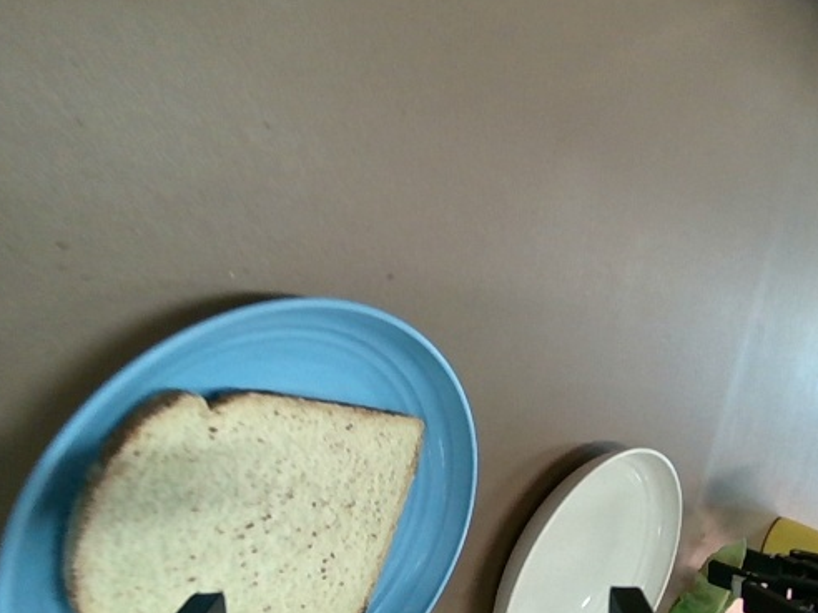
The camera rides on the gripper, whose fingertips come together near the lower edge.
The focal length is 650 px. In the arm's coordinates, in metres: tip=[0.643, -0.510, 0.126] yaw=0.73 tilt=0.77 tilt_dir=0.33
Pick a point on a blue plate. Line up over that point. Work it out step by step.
Blue plate: pixel (449, 454)
Where the gripper would land: (231, 447)
Gap right in the image ≈ 0.109 m
Gap up in the image ≈ -0.044 m
Image right, in the arm's axes = (cos(yaw), sin(yaw)) = (cos(0.73), sin(0.73)) = (0.745, 0.667)
Image up, in the arm's axes = (-sin(yaw), cos(yaw)) = (-0.667, 0.745)
Move = gap right × image right + gap up × image up = 0.109 × (0.745, 0.667) + (-0.044) × (-0.667, 0.745) = (0.111, 0.040) m
Goal = tip + move = (0.643, -0.510) + (0.111, 0.040) = (0.754, -0.470) m
Length of the move = √(0.111² + 0.040²) = 0.118 m
Lined up before moving (within 0.02 m)? 0.118 ≥ 0.02, so no
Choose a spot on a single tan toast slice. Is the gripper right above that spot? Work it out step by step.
Single tan toast slice: pixel (241, 512)
Where the gripper would land: (231, 447)
Gap right in the image ≈ 0.000 m
Gap up in the image ≈ -0.028 m
Image right, in the arm's axes = (cos(yaw), sin(yaw)) = (cos(0.73), sin(0.73)) = (0.745, 0.667)
Image up, in the arm's axes = (-sin(yaw), cos(yaw)) = (-0.667, 0.745)
Move = gap right × image right + gap up × image up = 0.000 × (0.745, 0.667) + (-0.028) × (-0.667, 0.745) = (0.019, -0.021) m
Goal = tip + move = (0.643, -0.510) + (0.019, -0.021) = (0.662, -0.531) m
Length of the move = √(0.019² + (-0.021)²) = 0.028 m
Lined up (within 0.02 m)? 0.028 ≥ 0.02, so no
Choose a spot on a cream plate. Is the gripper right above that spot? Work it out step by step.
Cream plate: pixel (591, 587)
Where the gripper would land: (231, 447)
Gap right in the image ≈ 0.252 m
Gap up in the image ≈ -0.216 m
Image right, in the arm's axes = (cos(yaw), sin(yaw)) = (cos(0.73), sin(0.73)) = (0.745, 0.667)
Image up, in the arm's axes = (-sin(yaw), cos(yaw)) = (-0.667, 0.745)
Move = gap right × image right + gap up × image up = 0.252 × (0.745, 0.667) + (-0.216) × (-0.667, 0.745) = (0.332, 0.007) m
Goal = tip + move = (0.643, -0.510) + (0.332, 0.007) = (0.975, -0.503) m
Length of the move = √(0.332² + 0.007²) = 0.332 m
Lined up (within 0.02 m)? 0.332 ≥ 0.02, so no
